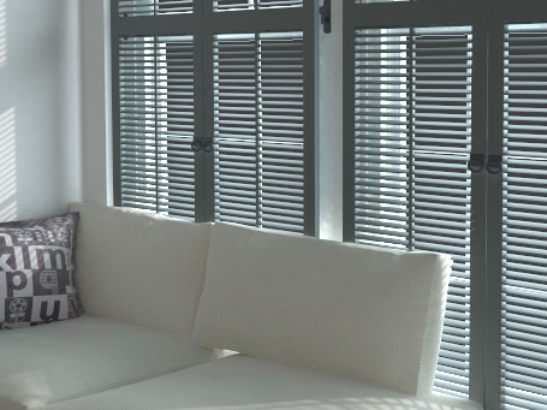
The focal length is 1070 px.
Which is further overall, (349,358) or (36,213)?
(36,213)

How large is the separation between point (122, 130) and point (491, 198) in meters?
1.36

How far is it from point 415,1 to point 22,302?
1.47 m

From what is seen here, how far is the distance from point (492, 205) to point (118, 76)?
1399mm

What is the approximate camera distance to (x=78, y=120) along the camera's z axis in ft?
11.6

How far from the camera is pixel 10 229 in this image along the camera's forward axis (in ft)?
10.7

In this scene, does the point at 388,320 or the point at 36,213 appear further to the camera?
the point at 36,213

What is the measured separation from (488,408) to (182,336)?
3.04ft

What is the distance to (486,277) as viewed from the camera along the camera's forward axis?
2542mm

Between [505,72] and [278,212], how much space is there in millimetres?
803

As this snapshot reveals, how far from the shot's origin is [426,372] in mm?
2562

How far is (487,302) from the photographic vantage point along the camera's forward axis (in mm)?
2545

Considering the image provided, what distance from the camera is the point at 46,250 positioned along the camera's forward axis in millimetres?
3273

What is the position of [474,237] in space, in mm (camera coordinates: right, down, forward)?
(475, 75, 2551)

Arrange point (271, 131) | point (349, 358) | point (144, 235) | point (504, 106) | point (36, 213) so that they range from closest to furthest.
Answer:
point (504, 106) < point (349, 358) < point (271, 131) < point (144, 235) < point (36, 213)

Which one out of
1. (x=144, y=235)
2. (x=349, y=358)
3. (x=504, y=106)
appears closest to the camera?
(x=504, y=106)

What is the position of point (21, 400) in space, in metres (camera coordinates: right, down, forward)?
(-0.61, 0.47, 2.59)

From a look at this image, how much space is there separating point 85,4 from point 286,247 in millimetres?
1205

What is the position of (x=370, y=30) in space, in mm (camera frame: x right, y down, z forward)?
(255, -457, 2777)

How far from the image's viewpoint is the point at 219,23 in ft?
10.0

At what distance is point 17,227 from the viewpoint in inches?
131

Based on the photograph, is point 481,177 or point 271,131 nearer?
point 481,177

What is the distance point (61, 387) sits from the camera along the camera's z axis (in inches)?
105
